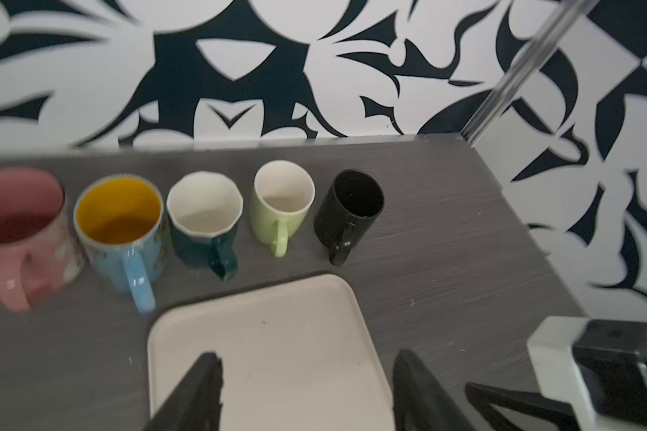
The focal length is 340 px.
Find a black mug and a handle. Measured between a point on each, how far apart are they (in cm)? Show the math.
Black mug: at (353, 186), depth ≈ 53.0 cm
Handle: at (135, 268), depth ≈ 34.0 cm
Difference across the image ≈ 25.8 cm
Depth difference = 53.0 − 34.0 = 19.0 cm
Distance = √(difference across the image² + depth difference²) = √(25.8² + 19.0²) = 32.0 cm
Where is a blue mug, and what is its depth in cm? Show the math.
Location: (117, 215)
Edges: (120, 174), (120, 291)
Apparent size = 291 − 174 = 117 px
True size ≈ 12.9 cm
Distance from the camera = focal length × true size ÷ apparent size = 340 × 12.9 ÷ 117 = 37.5 cm
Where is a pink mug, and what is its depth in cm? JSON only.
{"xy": [10, 211], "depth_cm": 36.1}
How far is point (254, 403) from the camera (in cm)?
38.6
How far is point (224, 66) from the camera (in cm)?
52.8
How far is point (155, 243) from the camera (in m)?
0.373
